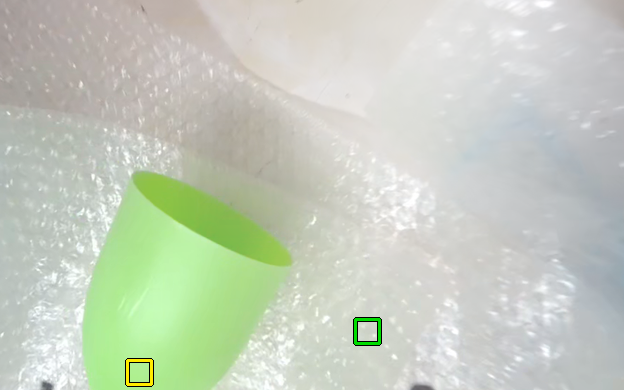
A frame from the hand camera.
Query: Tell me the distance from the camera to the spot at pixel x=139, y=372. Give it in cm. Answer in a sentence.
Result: The photo places the spot at pixel x=139, y=372 at a depth of 19.3 cm.
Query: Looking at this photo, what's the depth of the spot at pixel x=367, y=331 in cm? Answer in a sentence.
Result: From the viewpoint of this photo, the spot at pixel x=367, y=331 is 25.1 cm away.
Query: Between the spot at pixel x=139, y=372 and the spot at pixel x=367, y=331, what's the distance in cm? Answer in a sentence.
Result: Measured point to point, the spot at pixel x=139, y=372 and the spot at pixel x=367, y=331 are 11.4 cm apart.
